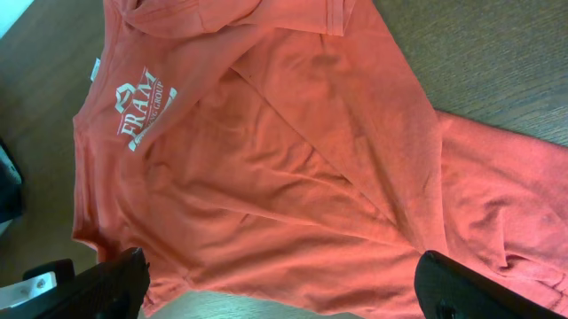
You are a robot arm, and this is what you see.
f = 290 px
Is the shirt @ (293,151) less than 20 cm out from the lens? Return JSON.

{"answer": false}

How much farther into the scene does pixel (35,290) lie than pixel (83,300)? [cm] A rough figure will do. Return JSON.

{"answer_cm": 23}

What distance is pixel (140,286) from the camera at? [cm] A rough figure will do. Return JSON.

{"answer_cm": 9}

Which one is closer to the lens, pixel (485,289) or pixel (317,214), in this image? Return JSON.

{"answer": "pixel (485,289)"}

